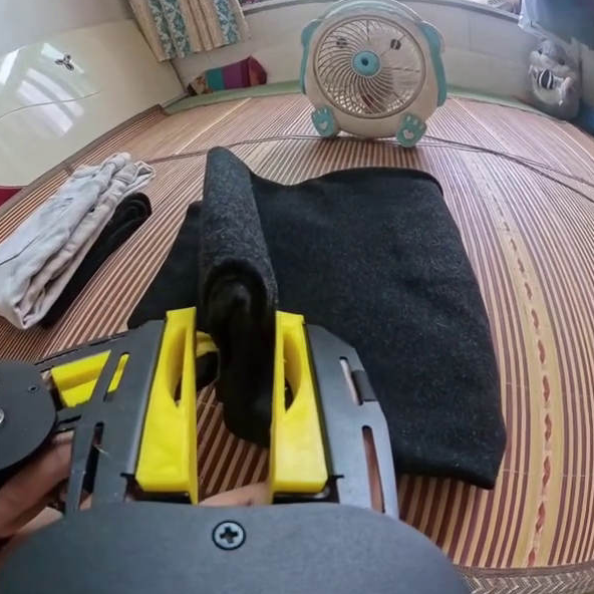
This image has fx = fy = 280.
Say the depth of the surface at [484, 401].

~17.1 cm

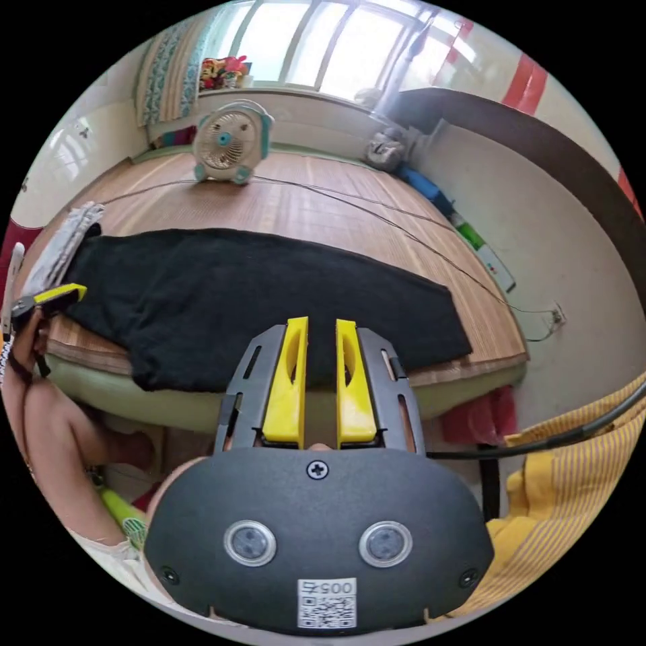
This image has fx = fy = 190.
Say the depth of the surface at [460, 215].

~92.3 cm

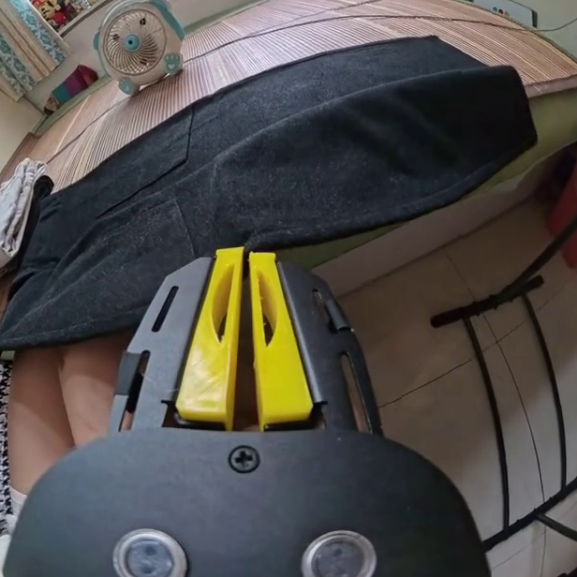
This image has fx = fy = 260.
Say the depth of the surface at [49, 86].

~94.6 cm

